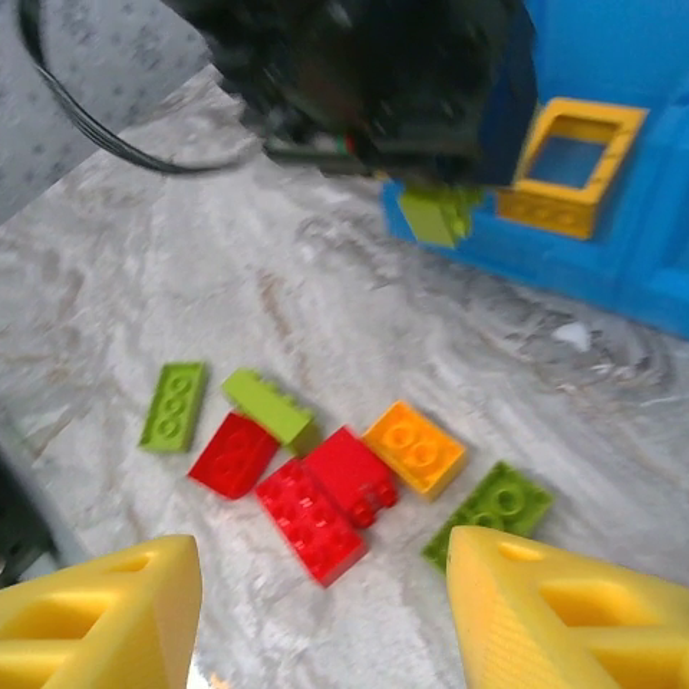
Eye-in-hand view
The distance from the camera to the red lego at pixel (329, 546) is 28.7 centimetres.
The distance from the camera to the lime green brick at pixel (168, 429) is 36.6 centimetres.
For the red lego at pixel (329, 546), the width is 2.9 centimetres.
Measured along its longest side, the red lego at pixel (329, 546) is about 6.4 centimetres.
